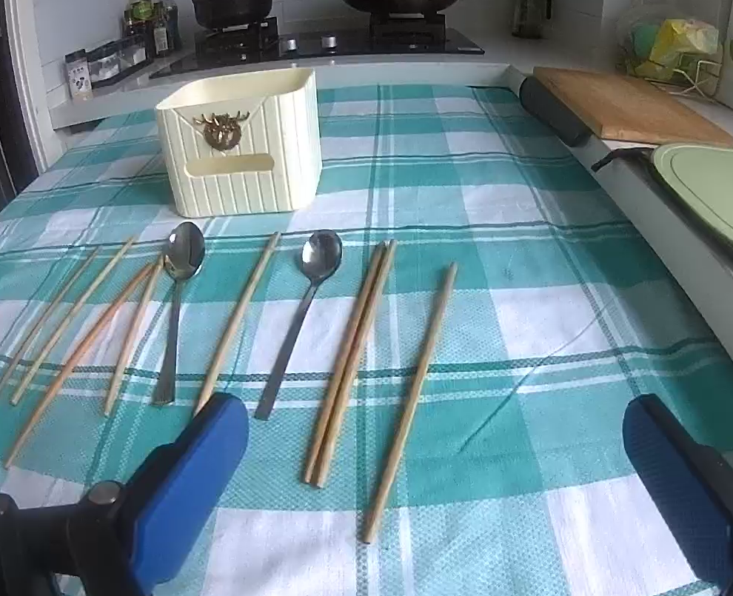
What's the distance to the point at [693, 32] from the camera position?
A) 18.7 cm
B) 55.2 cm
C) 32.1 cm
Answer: B
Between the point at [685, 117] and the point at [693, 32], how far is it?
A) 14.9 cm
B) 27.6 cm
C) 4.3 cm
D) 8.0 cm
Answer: B
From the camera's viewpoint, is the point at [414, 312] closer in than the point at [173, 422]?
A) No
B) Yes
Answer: A
